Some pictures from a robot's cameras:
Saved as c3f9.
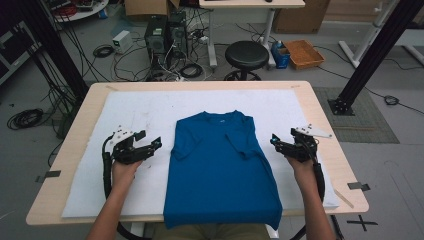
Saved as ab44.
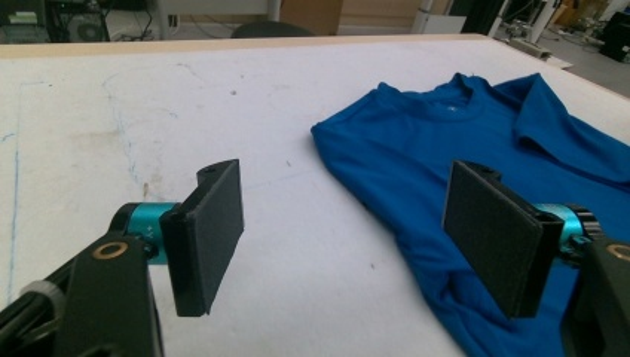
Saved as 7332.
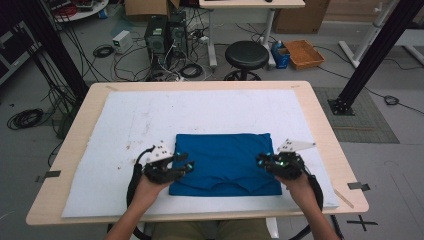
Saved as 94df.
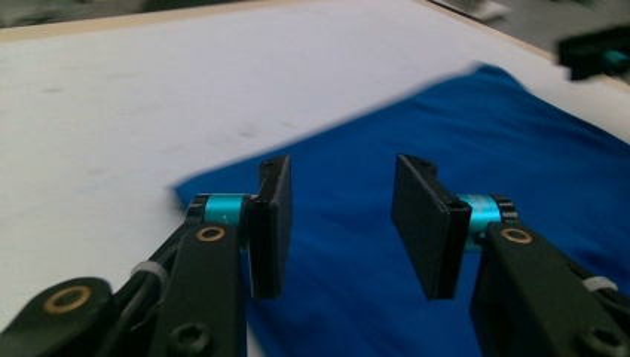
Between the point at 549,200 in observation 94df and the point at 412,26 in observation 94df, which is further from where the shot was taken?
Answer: the point at 412,26 in observation 94df
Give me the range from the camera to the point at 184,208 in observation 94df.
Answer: roughly 176 mm
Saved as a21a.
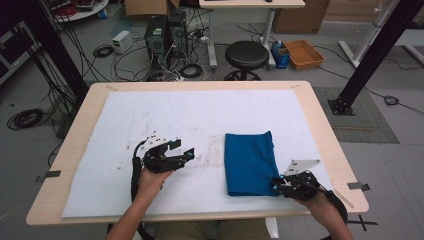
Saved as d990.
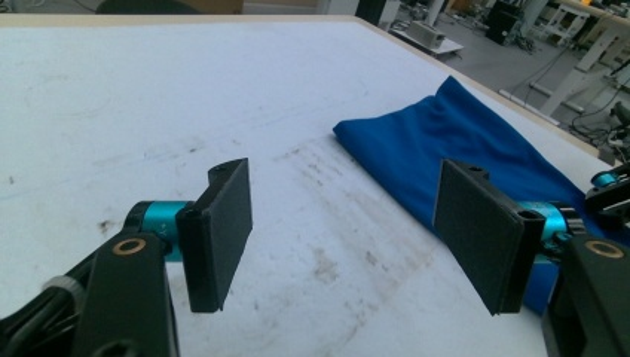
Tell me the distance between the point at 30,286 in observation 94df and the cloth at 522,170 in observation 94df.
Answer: roughly 305 mm
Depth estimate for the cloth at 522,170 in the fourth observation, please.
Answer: roughly 244 mm
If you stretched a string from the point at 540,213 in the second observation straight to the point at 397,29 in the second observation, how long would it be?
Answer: roughly 3030 mm
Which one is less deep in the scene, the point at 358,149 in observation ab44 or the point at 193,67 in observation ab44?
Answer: the point at 358,149 in observation ab44
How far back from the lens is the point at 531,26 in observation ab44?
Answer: roughly 3025 mm
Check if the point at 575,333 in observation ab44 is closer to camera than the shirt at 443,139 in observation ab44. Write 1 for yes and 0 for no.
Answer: 1
